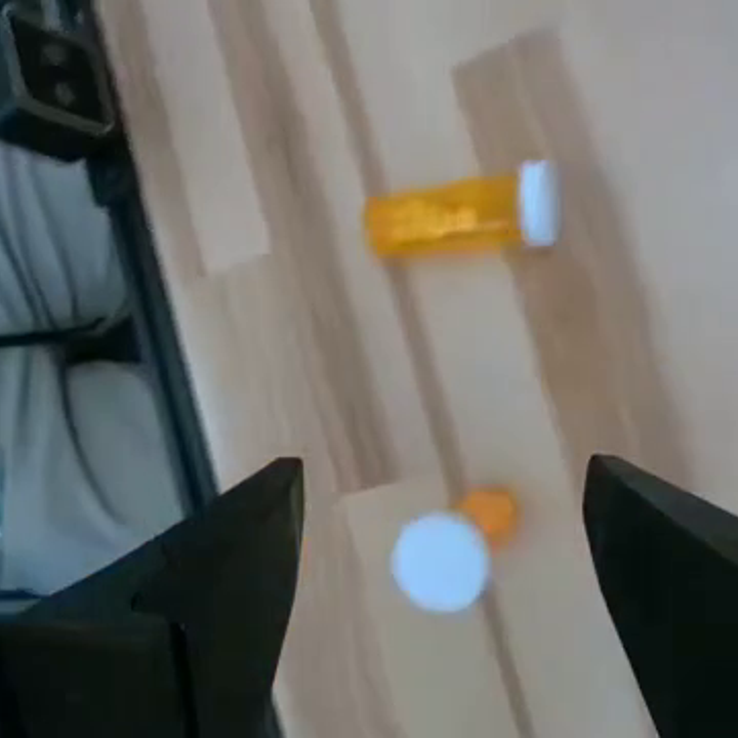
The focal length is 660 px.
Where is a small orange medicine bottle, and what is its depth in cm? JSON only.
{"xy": [484, 214], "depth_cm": 21.8}
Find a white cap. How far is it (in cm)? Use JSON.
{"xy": [439, 554], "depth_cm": 18.0}
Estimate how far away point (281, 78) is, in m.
0.260
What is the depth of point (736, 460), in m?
0.206
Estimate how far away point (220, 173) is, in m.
0.272
